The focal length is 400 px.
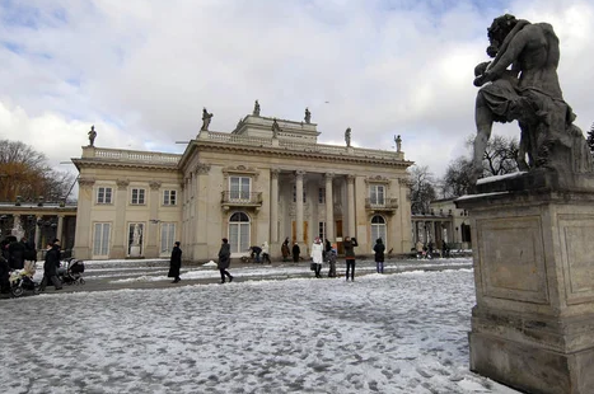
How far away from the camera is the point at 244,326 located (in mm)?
7081

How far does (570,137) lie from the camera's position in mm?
3777

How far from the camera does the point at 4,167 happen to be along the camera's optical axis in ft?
183

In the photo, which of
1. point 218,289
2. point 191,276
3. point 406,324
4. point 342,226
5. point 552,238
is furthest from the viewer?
point 342,226

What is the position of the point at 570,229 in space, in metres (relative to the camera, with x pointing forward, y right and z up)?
(3.54, 2.54, -0.30)

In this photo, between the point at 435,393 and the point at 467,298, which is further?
the point at 467,298

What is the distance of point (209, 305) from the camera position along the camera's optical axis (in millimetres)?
9722

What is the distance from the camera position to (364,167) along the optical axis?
132ft

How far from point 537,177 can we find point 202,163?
3264 cm

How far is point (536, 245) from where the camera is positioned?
139 inches

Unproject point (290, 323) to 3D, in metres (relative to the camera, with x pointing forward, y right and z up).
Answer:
(7.14, -0.09, -2.20)

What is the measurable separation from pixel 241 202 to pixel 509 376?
32007 mm

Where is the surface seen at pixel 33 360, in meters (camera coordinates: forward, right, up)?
(5.43, -3.29, -2.04)

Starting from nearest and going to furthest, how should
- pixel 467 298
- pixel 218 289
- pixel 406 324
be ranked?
pixel 406 324 < pixel 467 298 < pixel 218 289

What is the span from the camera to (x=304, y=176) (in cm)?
3948

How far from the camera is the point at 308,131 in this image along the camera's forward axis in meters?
45.6

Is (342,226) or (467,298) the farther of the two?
(342,226)

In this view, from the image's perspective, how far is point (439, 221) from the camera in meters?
57.0

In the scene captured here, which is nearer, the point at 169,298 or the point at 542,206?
the point at 542,206

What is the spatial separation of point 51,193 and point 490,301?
76.5 meters

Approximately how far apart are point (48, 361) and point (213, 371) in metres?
2.24

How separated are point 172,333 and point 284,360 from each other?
2556 millimetres

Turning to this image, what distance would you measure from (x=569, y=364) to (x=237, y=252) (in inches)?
1310
